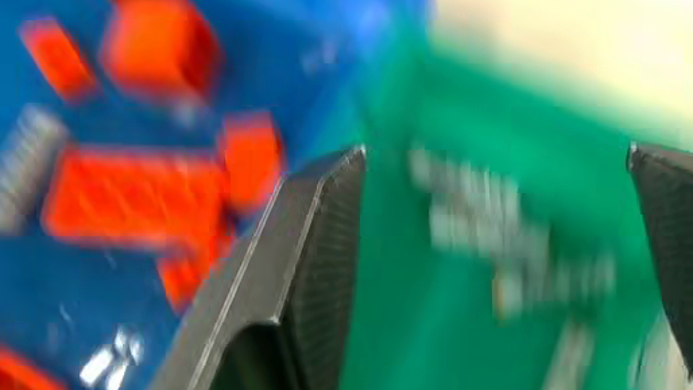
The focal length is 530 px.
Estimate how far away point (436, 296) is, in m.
0.199
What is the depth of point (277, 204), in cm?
7.5
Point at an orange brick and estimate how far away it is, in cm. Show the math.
Position in the image: (57, 57)
Edges: (39, 69), (74, 46)
Size in the image = √((74 - 39)² + (69 - 46)²) = 42 px
True size ≈ 1.7 cm
Depth = focal length · true size / size in the image = 530 · 1.7 / 42 = 21.5 cm
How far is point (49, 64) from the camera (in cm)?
22.3
